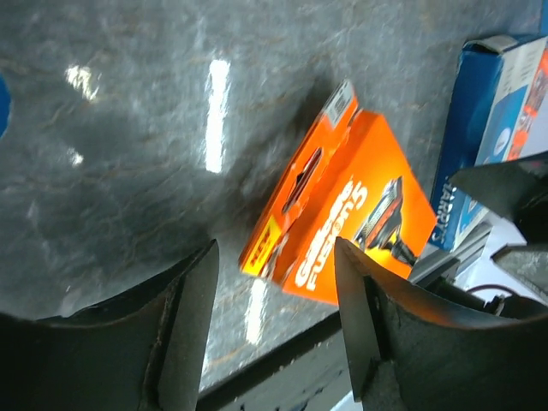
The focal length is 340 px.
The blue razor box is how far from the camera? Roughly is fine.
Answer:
306 mm.
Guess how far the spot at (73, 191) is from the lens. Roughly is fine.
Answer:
103 mm.
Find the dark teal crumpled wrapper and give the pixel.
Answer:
Not in the image.
